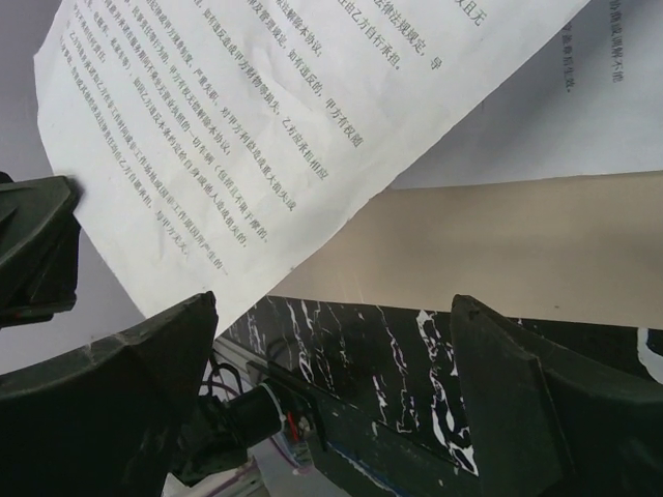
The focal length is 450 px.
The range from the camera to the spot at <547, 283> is 196 millimeters.
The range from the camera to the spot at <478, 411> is 115 millimeters.
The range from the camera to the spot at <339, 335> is 386 millimeters.
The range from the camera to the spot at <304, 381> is 492 millimeters.
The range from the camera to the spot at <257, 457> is 751 millimeters.
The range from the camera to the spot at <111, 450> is 86 millimeters.
